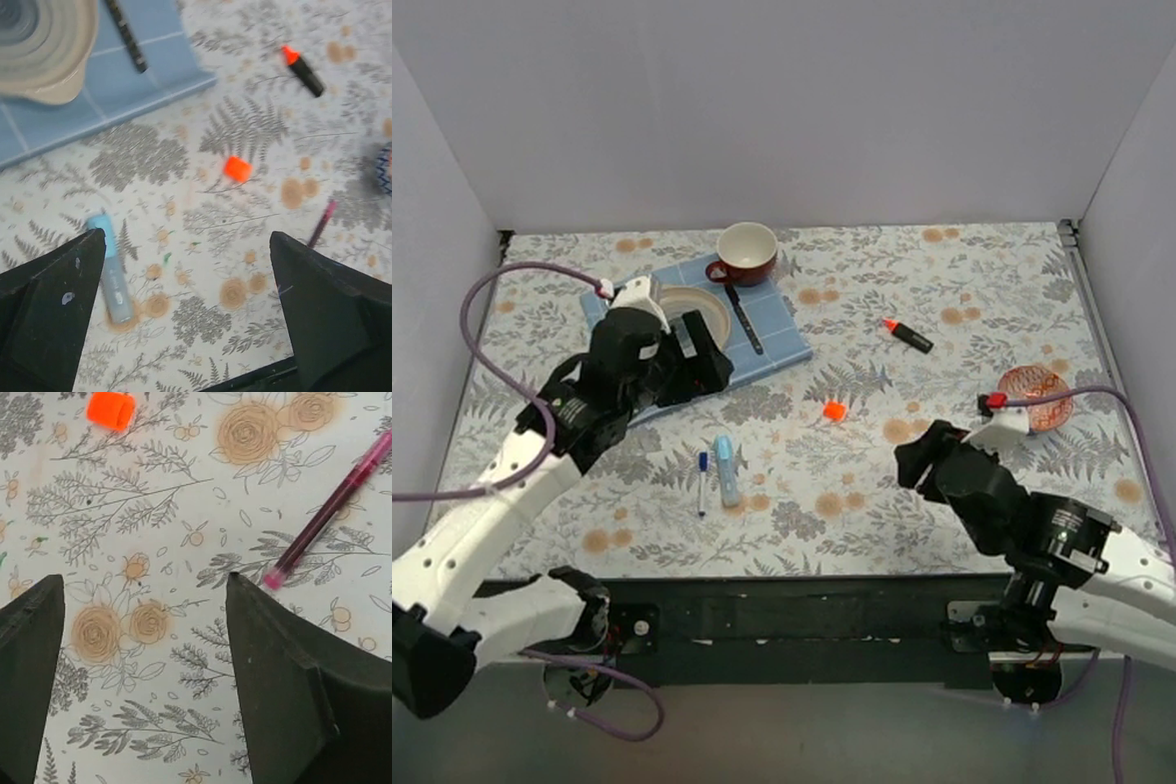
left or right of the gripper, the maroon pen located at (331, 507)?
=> Right
